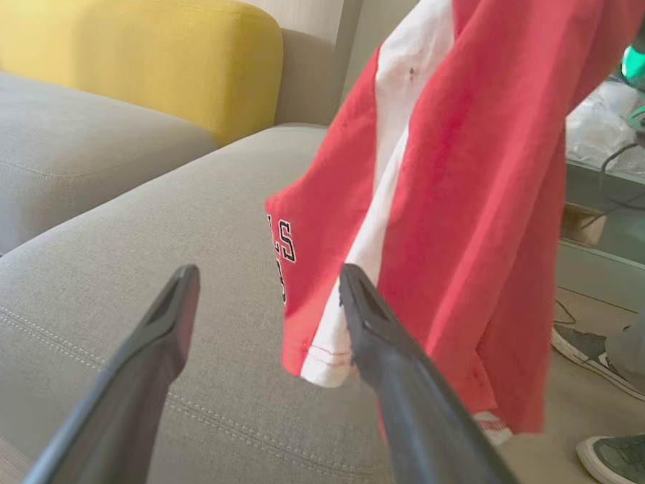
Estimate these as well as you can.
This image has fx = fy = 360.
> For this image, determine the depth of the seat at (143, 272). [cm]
37.7 cm
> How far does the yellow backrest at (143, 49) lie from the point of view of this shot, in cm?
97.1 cm
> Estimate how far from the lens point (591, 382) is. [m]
0.925 m
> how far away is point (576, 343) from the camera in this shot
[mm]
987 mm
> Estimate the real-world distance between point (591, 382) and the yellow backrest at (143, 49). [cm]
149.5 cm
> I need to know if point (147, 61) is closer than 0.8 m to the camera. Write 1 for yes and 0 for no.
0
